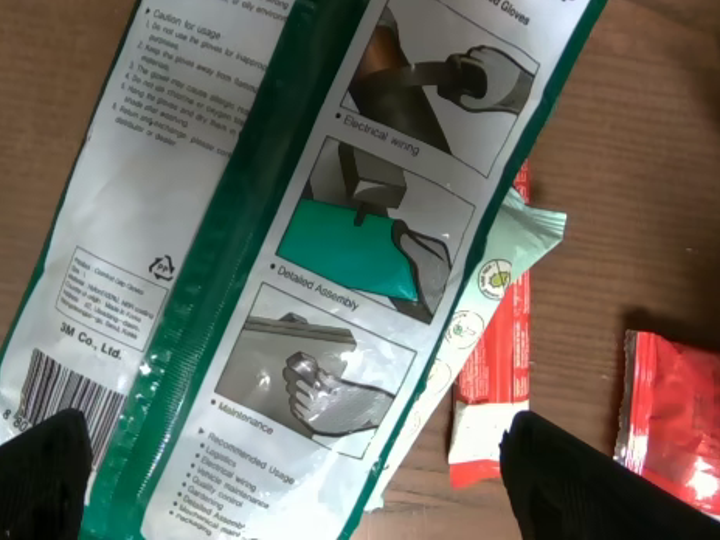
[request] If every pixel's x is replaced by image width minus x, does the packet @ (700, 438) then sit to the left or right of the barcode @ (56, 391)?
[reply] Left
[request] If the barcode @ (56, 391) were moved to the other side of the packet @ (700, 438), which way would it travel in the picture, right or left?
[reply] Right
